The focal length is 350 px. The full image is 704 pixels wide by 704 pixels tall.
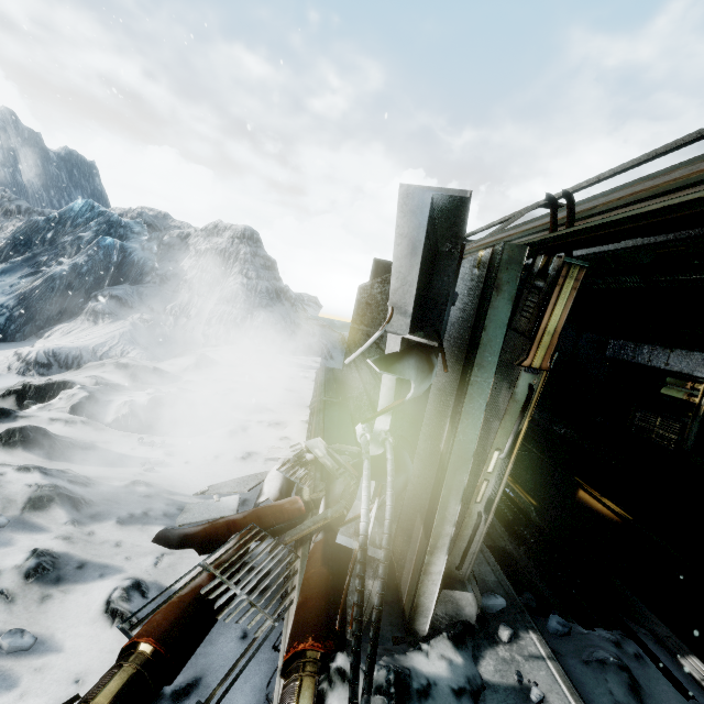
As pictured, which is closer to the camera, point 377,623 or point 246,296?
point 377,623

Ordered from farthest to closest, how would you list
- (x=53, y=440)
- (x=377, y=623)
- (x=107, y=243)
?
(x=107, y=243), (x=53, y=440), (x=377, y=623)

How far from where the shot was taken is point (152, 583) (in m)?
2.65

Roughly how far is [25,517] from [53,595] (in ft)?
2.69

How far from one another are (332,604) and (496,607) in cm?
138

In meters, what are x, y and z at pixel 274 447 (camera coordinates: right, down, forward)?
(-1.17, 1.43, 5.29)

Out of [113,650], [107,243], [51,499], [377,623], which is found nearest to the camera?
[377,623]

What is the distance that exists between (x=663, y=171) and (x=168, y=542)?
4194mm

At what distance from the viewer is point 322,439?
18.0 feet

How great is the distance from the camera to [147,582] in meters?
2.64

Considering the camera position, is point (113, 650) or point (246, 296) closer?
point (113, 650)

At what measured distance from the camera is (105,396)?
5688mm

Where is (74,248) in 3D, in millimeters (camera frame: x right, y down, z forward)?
(-10702, -4005, 13562)

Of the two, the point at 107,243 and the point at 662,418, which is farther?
the point at 107,243

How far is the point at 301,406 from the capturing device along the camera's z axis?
24.8 feet

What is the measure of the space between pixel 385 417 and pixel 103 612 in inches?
88.7

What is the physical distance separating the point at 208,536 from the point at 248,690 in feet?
4.18

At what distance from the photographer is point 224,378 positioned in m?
8.46

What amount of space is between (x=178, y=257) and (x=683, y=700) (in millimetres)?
17907

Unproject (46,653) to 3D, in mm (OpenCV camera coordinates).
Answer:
(-1795, 1776, 2070)

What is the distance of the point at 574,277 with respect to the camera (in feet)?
6.15

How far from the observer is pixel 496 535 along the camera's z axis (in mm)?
4664

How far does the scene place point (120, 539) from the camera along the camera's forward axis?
9.71 ft
